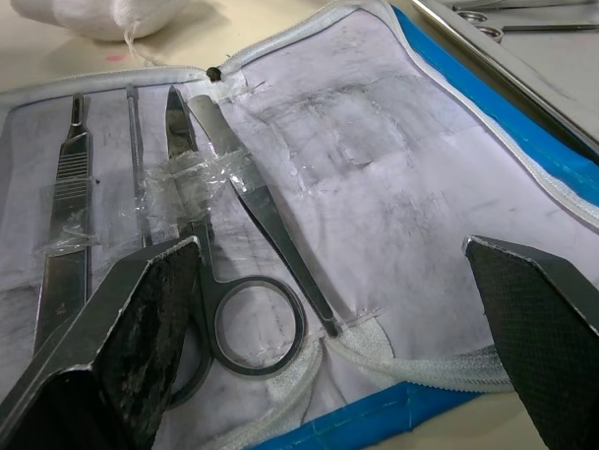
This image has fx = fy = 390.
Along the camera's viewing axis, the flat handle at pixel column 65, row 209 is 11.3 centimeters out.
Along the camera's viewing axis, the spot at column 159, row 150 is 13.2 centimeters out.
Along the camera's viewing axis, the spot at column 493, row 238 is 10.0 centimeters out.
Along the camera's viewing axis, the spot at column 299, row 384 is 8.5 centimeters out.
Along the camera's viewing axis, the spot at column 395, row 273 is 10.1 centimeters out.
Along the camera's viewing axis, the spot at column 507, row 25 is 18.0 centimeters out.
